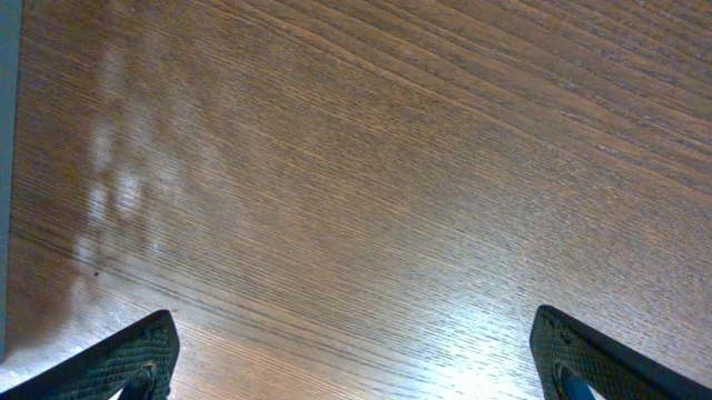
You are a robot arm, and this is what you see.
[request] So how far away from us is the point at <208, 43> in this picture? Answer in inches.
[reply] Approximately 6.5 in.
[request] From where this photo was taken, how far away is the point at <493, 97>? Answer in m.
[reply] About 0.155 m from the camera.
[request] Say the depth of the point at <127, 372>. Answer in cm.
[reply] Maybe 7.4 cm.
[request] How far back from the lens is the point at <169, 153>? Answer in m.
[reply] That's 0.186 m.
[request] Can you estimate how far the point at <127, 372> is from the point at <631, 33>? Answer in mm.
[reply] About 196 mm, straight-line.
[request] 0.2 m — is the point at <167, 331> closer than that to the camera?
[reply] yes
